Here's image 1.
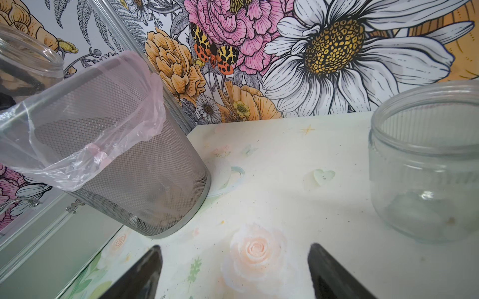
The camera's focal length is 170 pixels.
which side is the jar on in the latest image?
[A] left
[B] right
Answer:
B
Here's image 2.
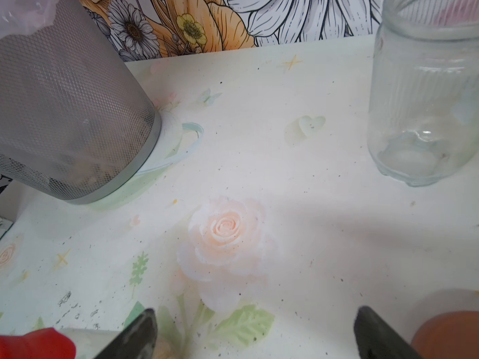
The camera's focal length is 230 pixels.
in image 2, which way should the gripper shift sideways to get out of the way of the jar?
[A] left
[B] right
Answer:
A
